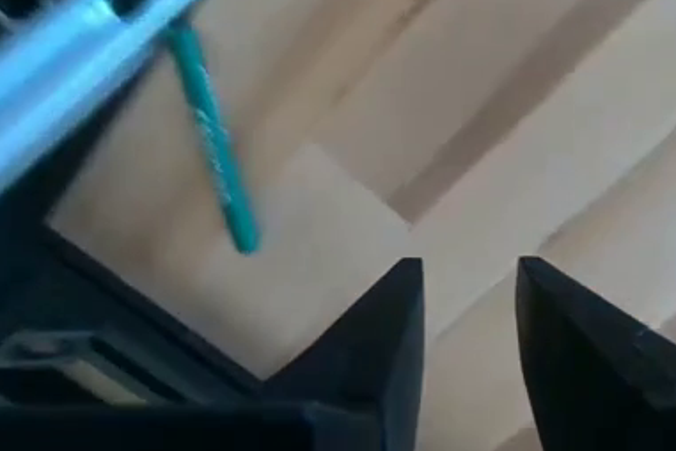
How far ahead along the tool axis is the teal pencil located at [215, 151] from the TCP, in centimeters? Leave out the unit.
9.9
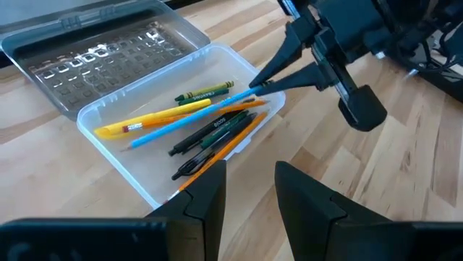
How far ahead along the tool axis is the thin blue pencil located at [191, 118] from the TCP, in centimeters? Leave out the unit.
16.1
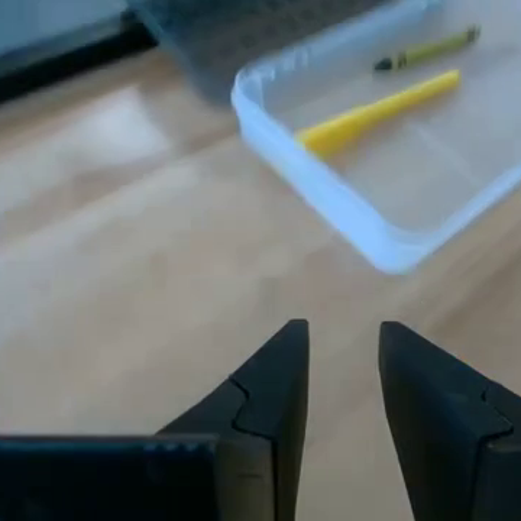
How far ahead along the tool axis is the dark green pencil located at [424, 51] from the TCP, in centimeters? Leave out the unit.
23.9
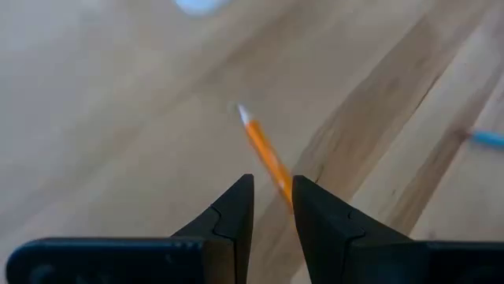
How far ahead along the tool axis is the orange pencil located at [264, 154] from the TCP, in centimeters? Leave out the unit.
3.8
